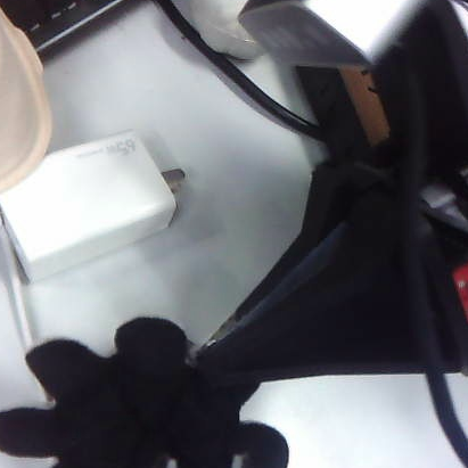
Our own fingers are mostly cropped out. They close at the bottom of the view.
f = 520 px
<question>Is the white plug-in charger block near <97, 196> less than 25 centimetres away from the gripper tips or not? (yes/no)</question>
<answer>Yes</answer>
